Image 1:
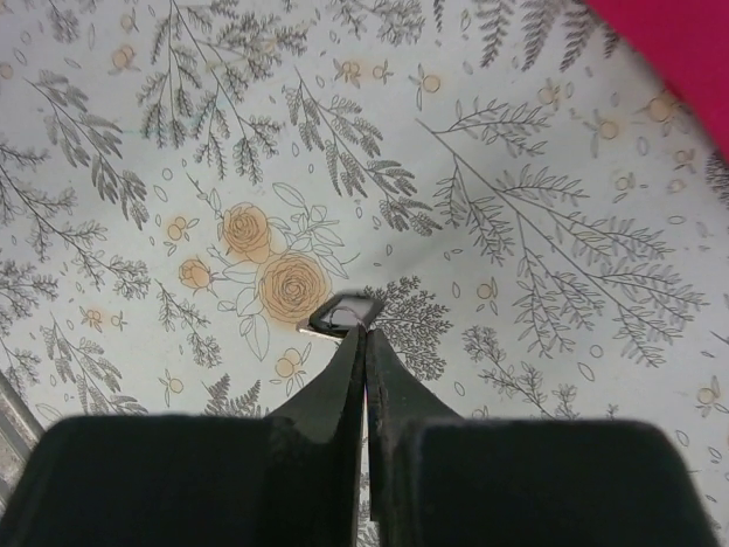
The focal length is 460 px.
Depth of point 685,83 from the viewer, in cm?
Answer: 19.7 cm
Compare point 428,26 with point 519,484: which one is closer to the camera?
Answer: point 519,484
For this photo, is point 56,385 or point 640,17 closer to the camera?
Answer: point 640,17
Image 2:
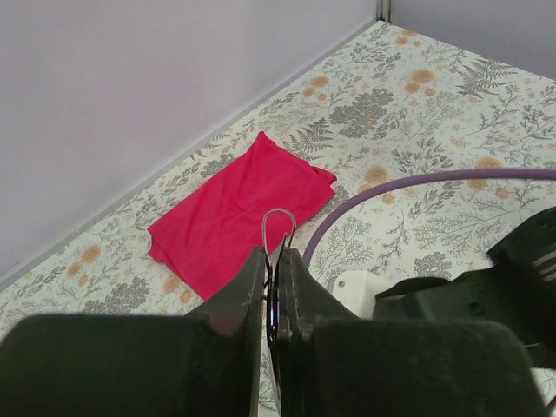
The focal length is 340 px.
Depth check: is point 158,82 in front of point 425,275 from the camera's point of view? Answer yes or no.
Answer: no
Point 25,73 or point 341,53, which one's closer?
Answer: point 25,73
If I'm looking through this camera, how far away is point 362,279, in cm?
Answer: 31.4 cm
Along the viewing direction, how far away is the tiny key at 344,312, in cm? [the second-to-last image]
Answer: 23.9 cm
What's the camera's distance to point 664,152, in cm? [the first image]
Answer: 21.4 cm
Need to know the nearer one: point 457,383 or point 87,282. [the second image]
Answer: point 457,383
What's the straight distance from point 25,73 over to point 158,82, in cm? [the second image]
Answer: 20.7 cm
